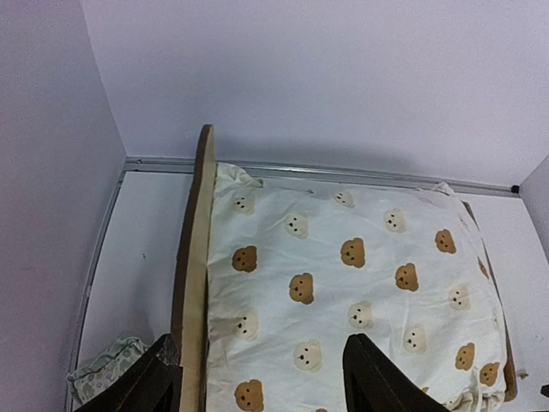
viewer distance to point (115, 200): 56.2 centimeters
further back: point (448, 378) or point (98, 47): point (98, 47)
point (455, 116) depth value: 52.1 centimeters
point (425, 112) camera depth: 52.4 centimeters
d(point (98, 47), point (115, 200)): 31.2 centimeters
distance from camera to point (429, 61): 42.9 centimeters
